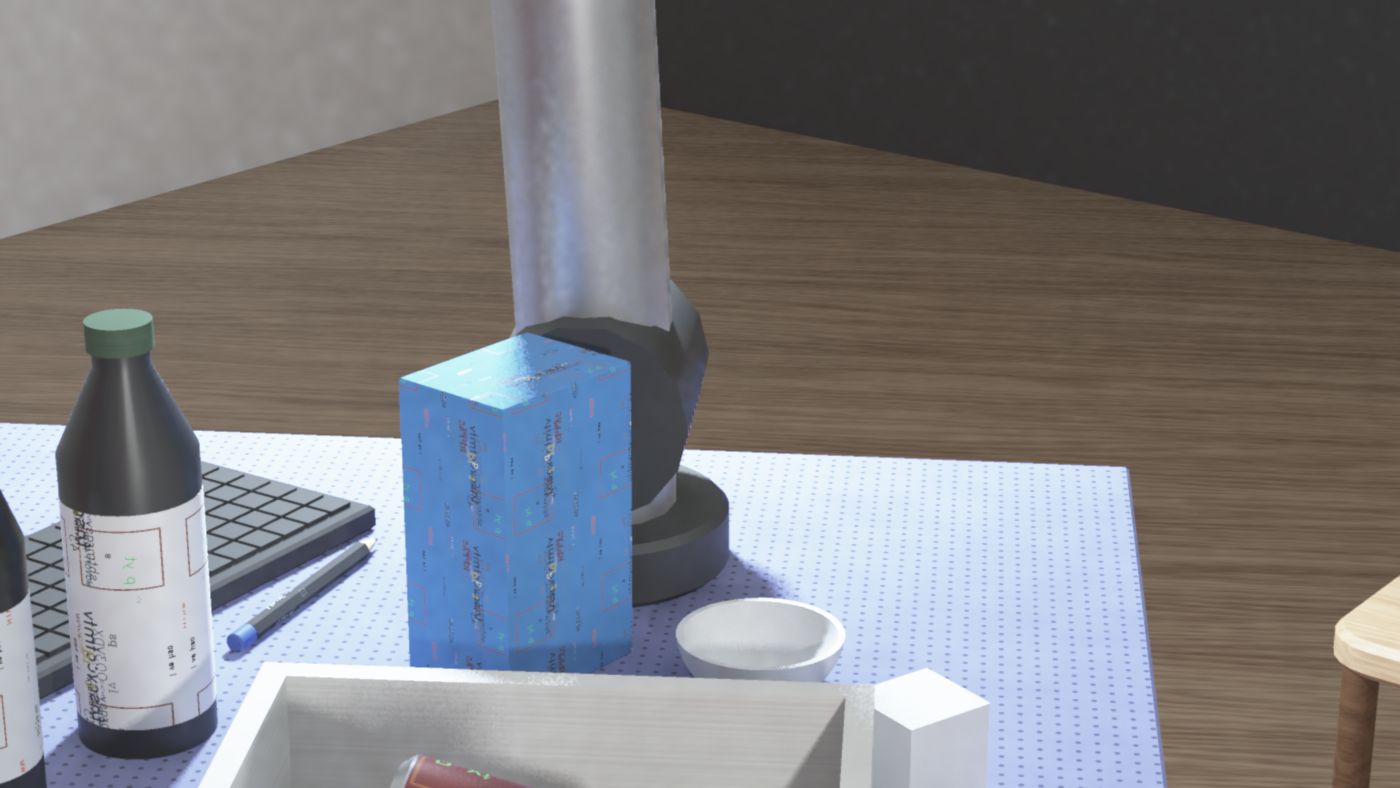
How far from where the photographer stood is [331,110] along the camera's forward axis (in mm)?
5139

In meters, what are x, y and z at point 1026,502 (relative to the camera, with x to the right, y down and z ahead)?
(0.183, 0.061, 1.531)

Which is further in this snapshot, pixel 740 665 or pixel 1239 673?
pixel 1239 673

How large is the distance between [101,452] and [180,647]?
100mm

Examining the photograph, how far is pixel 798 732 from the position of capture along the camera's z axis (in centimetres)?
114.2

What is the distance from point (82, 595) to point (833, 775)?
0.347m

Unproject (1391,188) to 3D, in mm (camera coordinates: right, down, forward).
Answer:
(1142, -339, 4506)

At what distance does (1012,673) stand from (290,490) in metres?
0.424

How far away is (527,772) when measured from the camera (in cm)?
115.9

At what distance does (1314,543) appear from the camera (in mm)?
3380

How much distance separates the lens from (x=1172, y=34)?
15.363 ft

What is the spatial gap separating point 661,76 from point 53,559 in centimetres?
408.2

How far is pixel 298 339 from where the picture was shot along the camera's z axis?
4102mm

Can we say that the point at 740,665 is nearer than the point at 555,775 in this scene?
No

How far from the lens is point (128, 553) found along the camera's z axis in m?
1.205

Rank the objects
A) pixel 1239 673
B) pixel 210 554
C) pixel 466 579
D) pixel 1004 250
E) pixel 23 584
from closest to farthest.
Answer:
pixel 23 584 → pixel 466 579 → pixel 210 554 → pixel 1239 673 → pixel 1004 250

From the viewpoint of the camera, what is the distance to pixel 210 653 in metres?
1.253
